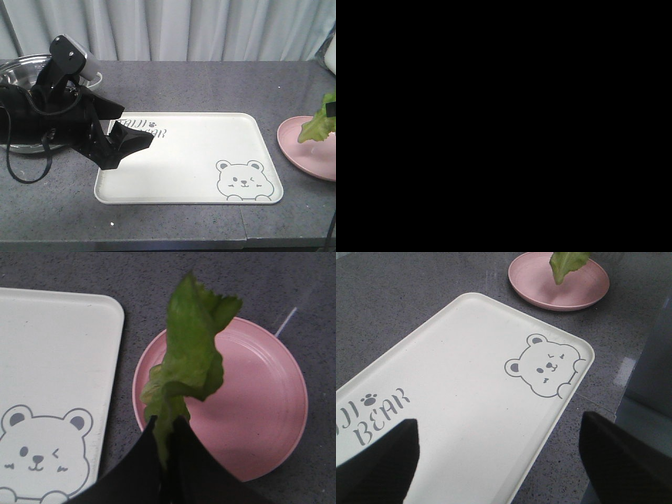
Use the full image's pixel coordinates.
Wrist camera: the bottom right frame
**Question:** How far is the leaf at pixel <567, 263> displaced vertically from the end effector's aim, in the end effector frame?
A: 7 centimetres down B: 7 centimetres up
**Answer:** B: 7 centimetres up

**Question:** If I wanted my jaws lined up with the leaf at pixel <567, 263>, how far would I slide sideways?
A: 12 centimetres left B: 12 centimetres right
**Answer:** B: 12 centimetres right

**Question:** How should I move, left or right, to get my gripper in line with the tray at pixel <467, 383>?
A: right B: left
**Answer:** B: left

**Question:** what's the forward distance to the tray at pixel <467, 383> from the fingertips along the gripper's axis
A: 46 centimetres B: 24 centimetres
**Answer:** B: 24 centimetres

